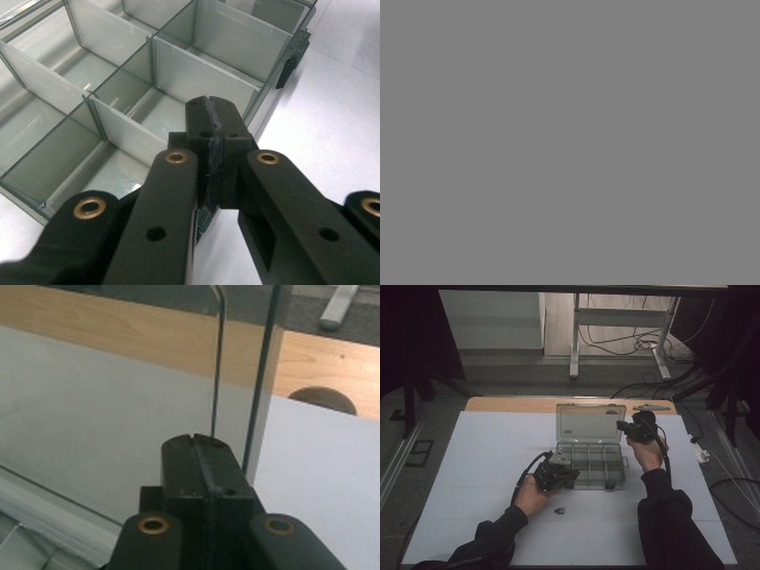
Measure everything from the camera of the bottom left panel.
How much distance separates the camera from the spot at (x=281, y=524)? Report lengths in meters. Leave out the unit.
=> 0.073
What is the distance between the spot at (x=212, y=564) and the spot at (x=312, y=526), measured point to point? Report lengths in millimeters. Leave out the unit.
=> 140
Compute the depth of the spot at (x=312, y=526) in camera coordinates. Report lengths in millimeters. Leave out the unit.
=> 203
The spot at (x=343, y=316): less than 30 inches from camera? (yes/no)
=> No
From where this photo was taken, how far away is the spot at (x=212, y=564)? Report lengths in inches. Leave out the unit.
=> 3.1
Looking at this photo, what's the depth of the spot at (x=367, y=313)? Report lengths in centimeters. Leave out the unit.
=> 149.7
